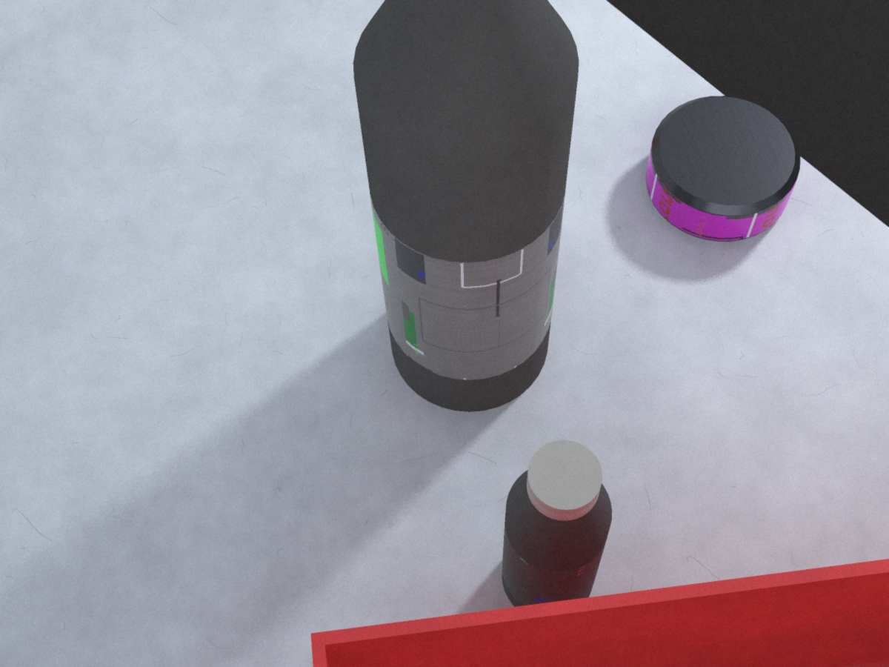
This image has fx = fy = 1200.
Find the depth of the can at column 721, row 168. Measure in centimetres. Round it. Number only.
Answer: 68
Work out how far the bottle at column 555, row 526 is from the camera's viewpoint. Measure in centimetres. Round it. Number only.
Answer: 50
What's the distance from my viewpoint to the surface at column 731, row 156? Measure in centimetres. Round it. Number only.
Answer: 68
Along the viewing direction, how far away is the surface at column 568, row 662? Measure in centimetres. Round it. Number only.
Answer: 50
